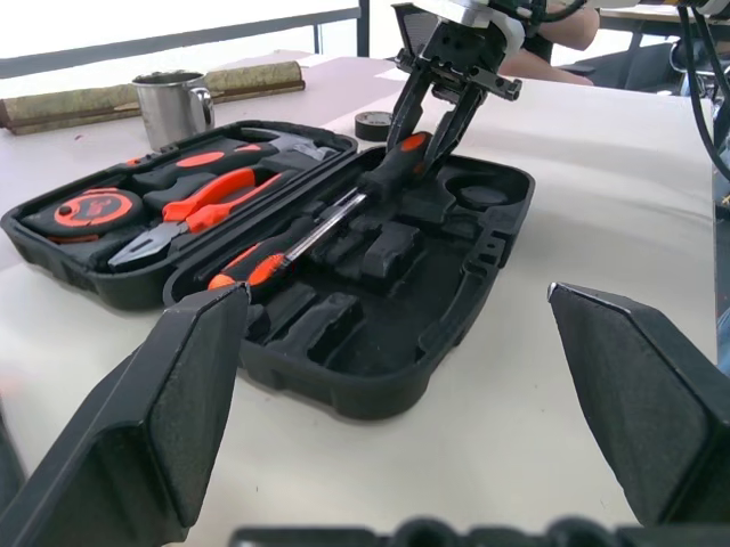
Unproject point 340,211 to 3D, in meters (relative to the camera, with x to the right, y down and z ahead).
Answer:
(-0.016, -0.041, 0.290)

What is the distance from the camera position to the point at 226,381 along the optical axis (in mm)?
88

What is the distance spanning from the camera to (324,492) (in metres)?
0.16

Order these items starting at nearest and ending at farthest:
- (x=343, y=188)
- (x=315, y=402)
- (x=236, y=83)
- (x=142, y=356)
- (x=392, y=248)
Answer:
(x=142, y=356) < (x=315, y=402) < (x=392, y=248) < (x=343, y=188) < (x=236, y=83)

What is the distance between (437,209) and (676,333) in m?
0.23

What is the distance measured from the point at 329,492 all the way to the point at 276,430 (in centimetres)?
3.5

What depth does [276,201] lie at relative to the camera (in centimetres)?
29.6

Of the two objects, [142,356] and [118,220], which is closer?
[142,356]

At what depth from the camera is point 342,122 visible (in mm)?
538

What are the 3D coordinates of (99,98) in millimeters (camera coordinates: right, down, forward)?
(-325, -217, 546)

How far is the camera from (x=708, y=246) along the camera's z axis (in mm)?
304

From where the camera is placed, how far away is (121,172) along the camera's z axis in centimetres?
33.8

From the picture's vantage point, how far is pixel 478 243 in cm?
25.3

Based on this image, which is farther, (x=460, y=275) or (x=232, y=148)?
(x=232, y=148)

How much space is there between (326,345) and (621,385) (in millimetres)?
142

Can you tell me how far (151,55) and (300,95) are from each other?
18.10 inches

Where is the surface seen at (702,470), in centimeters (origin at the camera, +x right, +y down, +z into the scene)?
(4.5, 2.6, 5.9)

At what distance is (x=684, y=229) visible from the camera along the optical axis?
32.6 centimetres

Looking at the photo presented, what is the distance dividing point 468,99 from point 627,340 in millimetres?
274

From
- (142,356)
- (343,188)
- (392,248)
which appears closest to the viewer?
(142,356)

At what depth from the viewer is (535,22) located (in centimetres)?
28.7

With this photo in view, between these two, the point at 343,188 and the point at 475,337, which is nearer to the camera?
the point at 475,337

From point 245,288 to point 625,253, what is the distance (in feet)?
0.91
